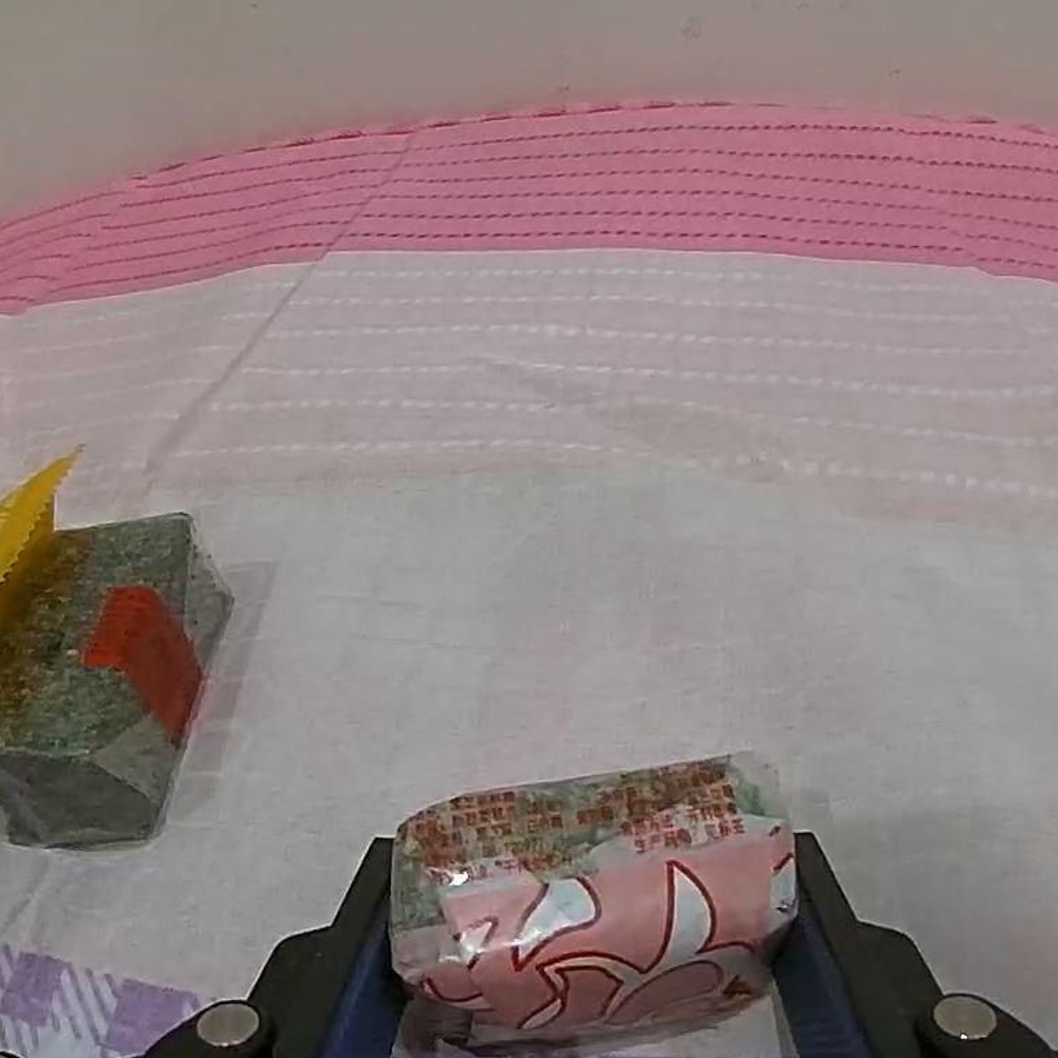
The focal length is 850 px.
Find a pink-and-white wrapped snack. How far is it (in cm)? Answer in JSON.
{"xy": [593, 906], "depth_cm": 9.3}
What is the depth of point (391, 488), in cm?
18.6
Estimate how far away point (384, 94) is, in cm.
34.5
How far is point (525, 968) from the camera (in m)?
0.092
